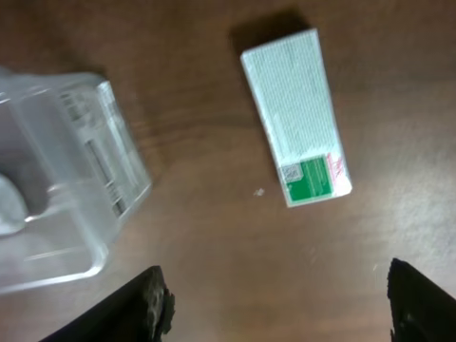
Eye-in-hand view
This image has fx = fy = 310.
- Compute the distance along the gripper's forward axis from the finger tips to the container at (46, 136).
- 3.5 inches
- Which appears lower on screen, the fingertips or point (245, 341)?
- point (245, 341)
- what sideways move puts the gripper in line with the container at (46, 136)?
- 4.8 inches left
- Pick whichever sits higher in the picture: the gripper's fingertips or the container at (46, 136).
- the container at (46, 136)
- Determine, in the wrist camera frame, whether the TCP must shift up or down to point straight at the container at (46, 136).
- up
